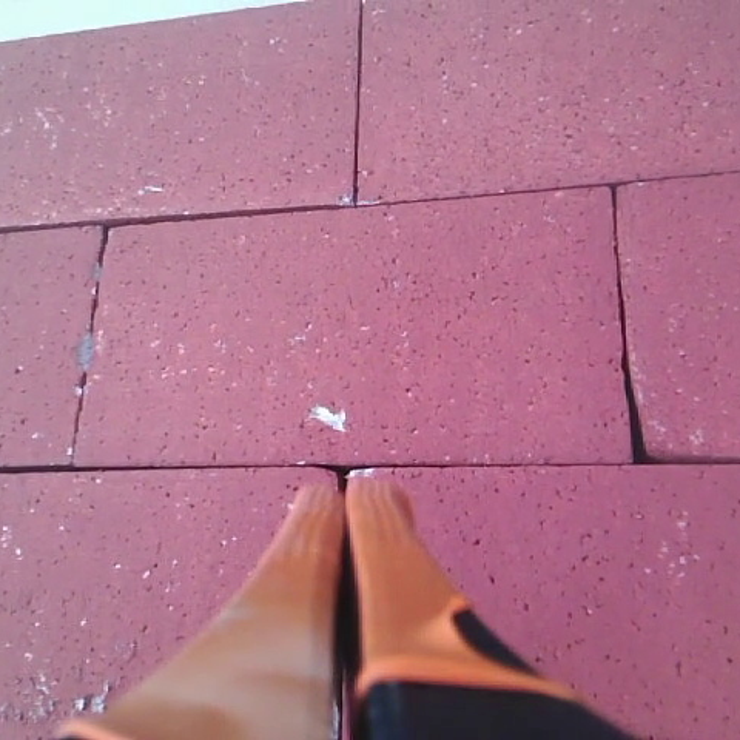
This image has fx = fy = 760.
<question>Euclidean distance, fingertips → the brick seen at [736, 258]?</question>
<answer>approximately 24.4 cm</answer>
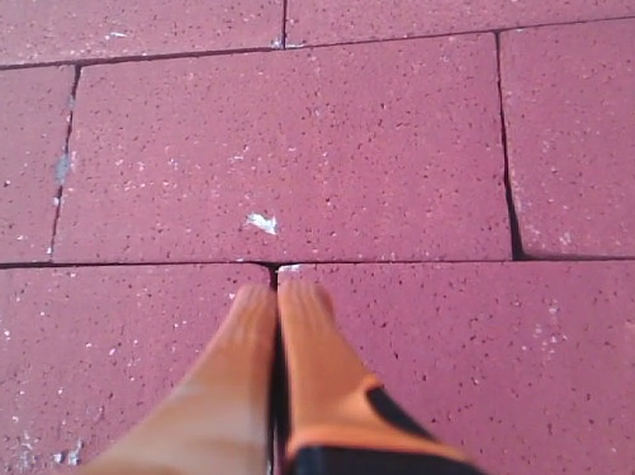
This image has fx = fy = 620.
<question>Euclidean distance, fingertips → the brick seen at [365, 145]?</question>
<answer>approximately 20.8 cm</answer>
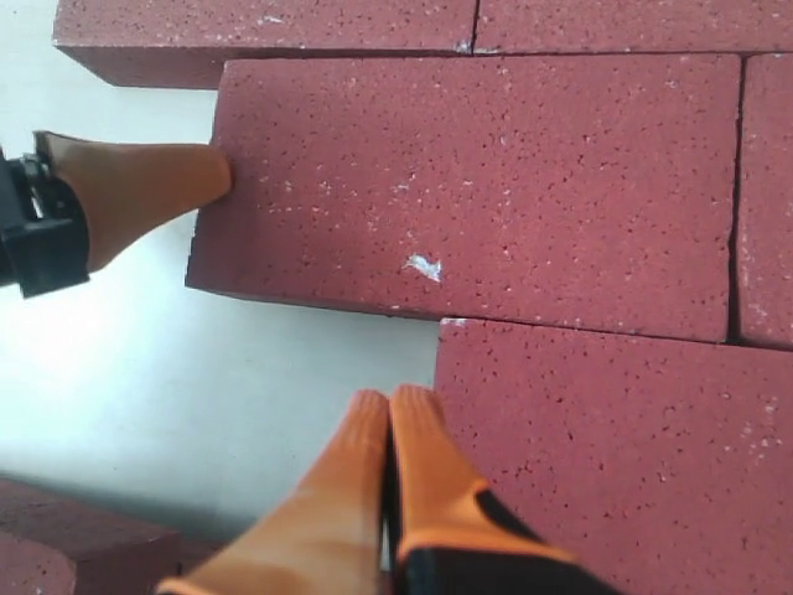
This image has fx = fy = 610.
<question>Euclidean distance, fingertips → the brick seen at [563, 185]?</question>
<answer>approximately 17.0 cm</answer>
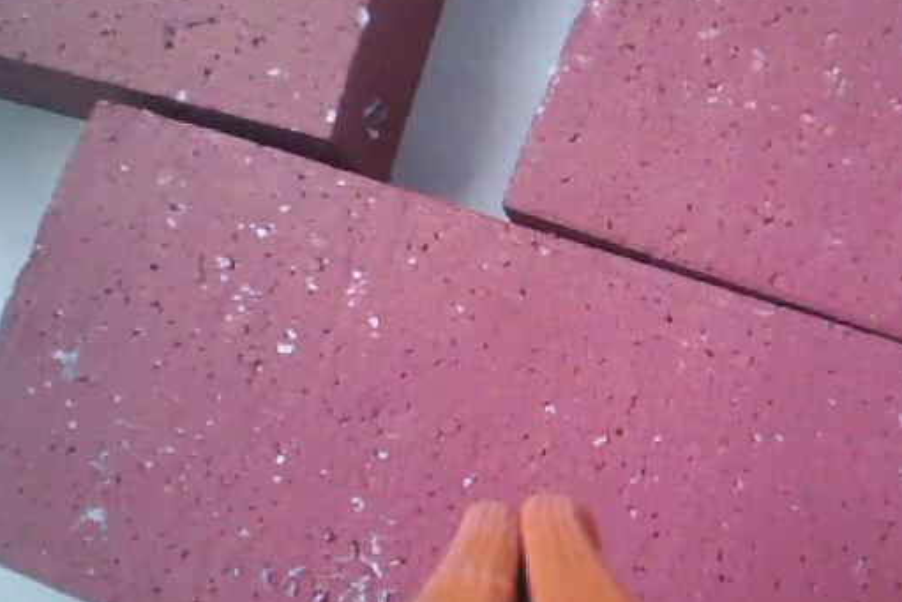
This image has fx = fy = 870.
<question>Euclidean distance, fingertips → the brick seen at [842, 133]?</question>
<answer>approximately 13.6 cm</answer>
